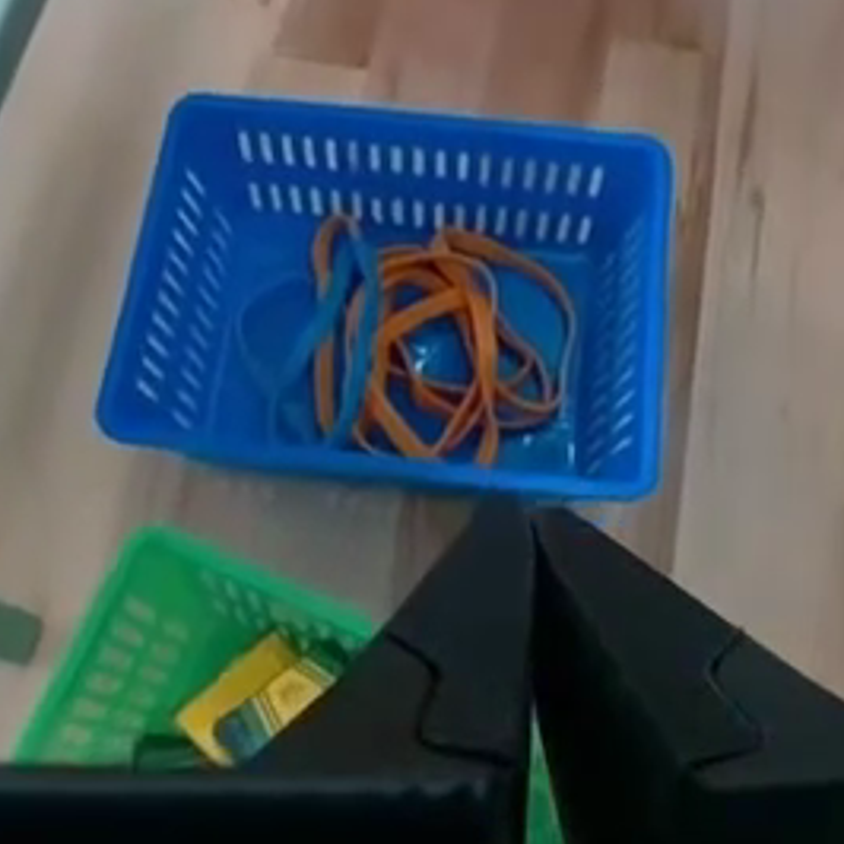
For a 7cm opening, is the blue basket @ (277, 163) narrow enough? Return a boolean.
false
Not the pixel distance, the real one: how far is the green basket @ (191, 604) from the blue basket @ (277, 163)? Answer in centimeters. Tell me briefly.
Taking depth into account, the green basket @ (191, 604) and the blue basket @ (277, 163) are 14.1cm apart.
